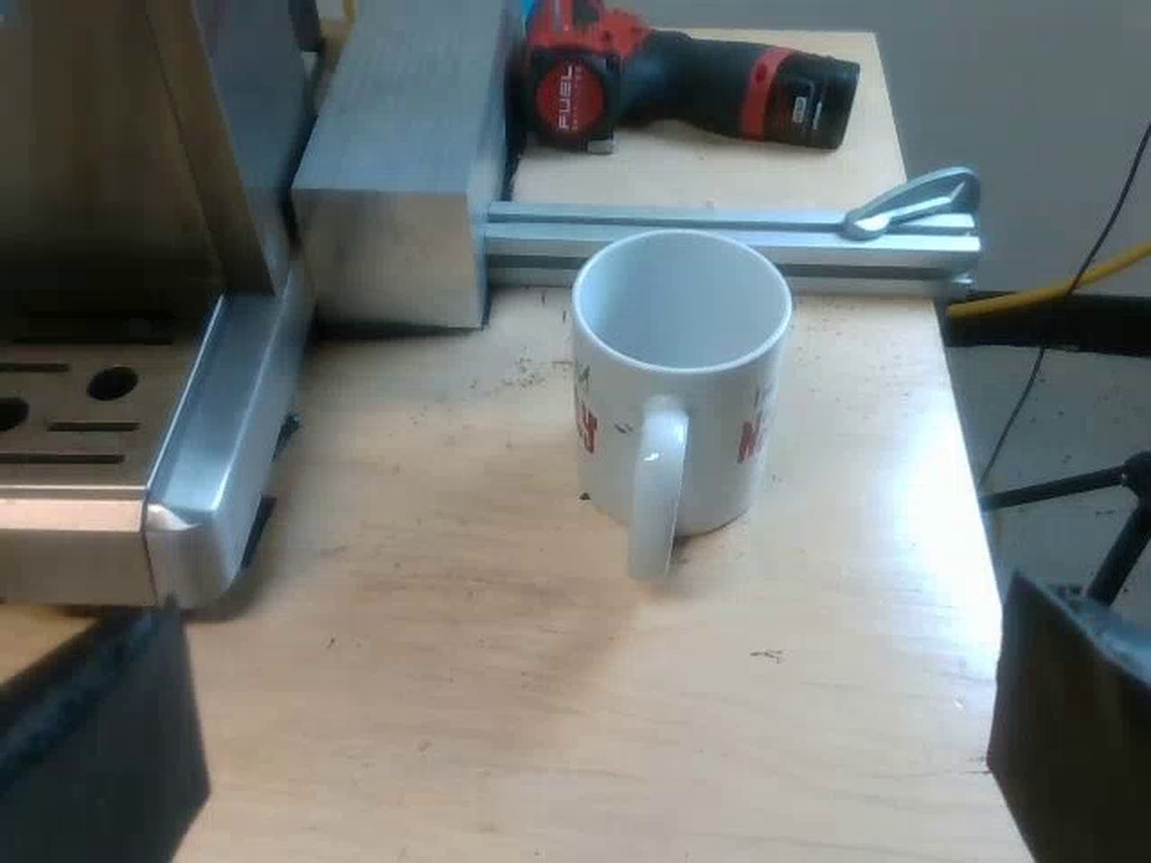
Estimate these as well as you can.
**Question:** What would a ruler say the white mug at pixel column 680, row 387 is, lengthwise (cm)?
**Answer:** Roughly 12.3 cm

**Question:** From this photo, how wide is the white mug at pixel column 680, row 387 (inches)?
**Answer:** Roughly 3.0 in

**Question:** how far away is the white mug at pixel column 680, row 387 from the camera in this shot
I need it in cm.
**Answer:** Roughly 38.6 cm

